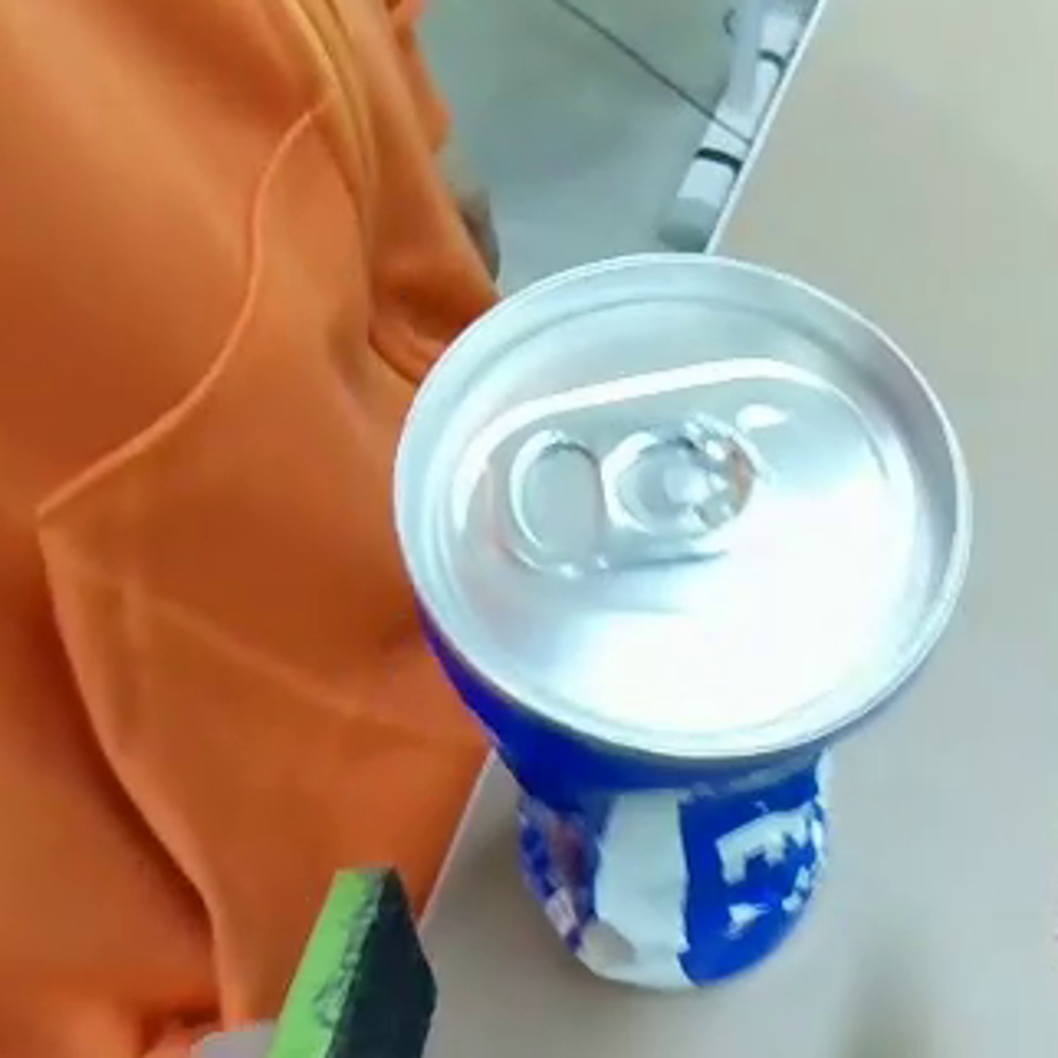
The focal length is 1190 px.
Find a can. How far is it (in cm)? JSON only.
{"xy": [678, 612], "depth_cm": 10.0}
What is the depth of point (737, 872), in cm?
14.9
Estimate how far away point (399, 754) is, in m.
0.222
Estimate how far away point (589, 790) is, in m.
0.111
